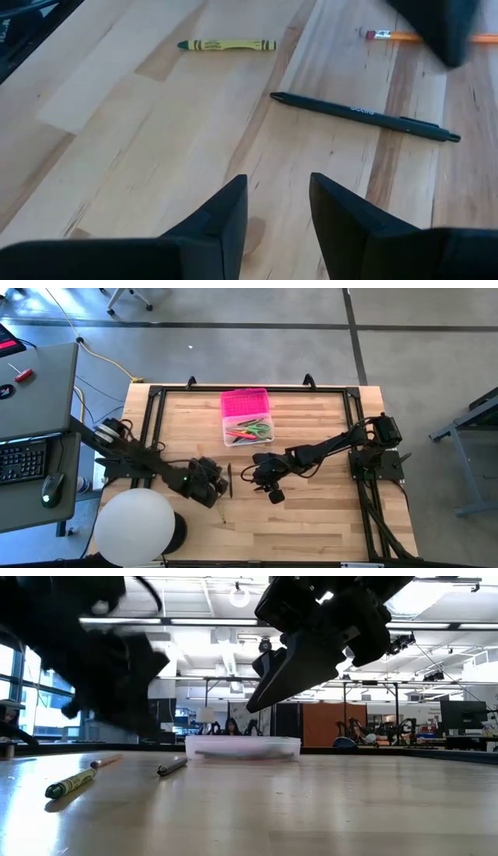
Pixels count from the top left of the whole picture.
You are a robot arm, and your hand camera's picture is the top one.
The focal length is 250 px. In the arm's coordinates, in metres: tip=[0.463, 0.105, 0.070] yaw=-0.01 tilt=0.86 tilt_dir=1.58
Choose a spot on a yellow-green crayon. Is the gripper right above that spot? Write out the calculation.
Yellow-green crayon: at (225, 45)
Going straight down, the gripper lands at: (270, 218)
Error right in the picture ≈ -0.036 m
Error up in the picture ≈ 0.149 m
Picture right, in the arm's axes = (cos(yaw), sin(yaw)) = (cos(-0.01), sin(-0.01)) = (1.000, -0.010)
Picture up, in the arm's axes = (-sin(yaw), cos(yaw)) = (0.010, 1.000)
Move = error right * picture right + error up * picture up = -0.036 * (1.000, -0.010) + 0.149 * (0.010, 1.000) = (-0.035, 0.149) m
New position = tip + move = (0.463, 0.105) + (-0.035, 0.149) = (0.428, 0.254) m
Length of the move = sqrt((-0.035)^2 + 0.149^2) = 0.153 m
Lined up (within 0.02 m)? 0.153 >= 0.02, so no
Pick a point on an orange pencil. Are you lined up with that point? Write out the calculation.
Orange pencil: at (393, 35)
Going straight down, the gripper lands at: (270, 218)
Error right in the picture ≈ 0.120 m
Error up in the picture ≈ 0.166 m
Picture right, in the arm's axes = (cos(yaw), sin(yaw)) = (cos(-0.01), sin(-0.01)) = (1.000, -0.010)
Picture up, in the arm's axes = (-sin(yaw), cos(yaw)) = (0.010, 1.000)
Move = error right * picture right + error up * picture up = 0.120 * (1.000, -0.010) + 0.166 * (0.010, 1.000) = (0.122, 0.165) m
New position = tip + move = (0.463, 0.105) + (0.122, 0.165) = (0.585, 0.270) m
Length of the move = sqrt(0.122^2 + 0.165^2) = 0.205 m
Lined up (within 0.02 m)? 0.205 >= 0.02, so no
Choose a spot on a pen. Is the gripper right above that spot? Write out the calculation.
Pen: at (361, 116)
Going straight down, the gripper lands at: (270, 218)
Error right in the picture ≈ 0.072 m
Error up in the picture ≈ 0.075 m
Picture right, in the arm's axes = (cos(yaw), sin(yaw)) = (cos(-0.01), sin(-0.01)) = (1.000, -0.010)
Picture up, in the arm's axes = (-sin(yaw), cos(yaw)) = (0.010, 1.000)
Move = error right * picture right + error up * picture up = 0.072 * (1.000, -0.010) + 0.075 * (0.010, 1.000) = (0.073, 0.074) m
New position = tip + move = (0.463, 0.105) + (0.073, 0.074) = (0.536, 0.179) m
Length of the move = sqrt(0.073^2 + 0.074^2) = 0.104 m
Lined up (within 0.02 m)? 0.104 >= 0.02, so no
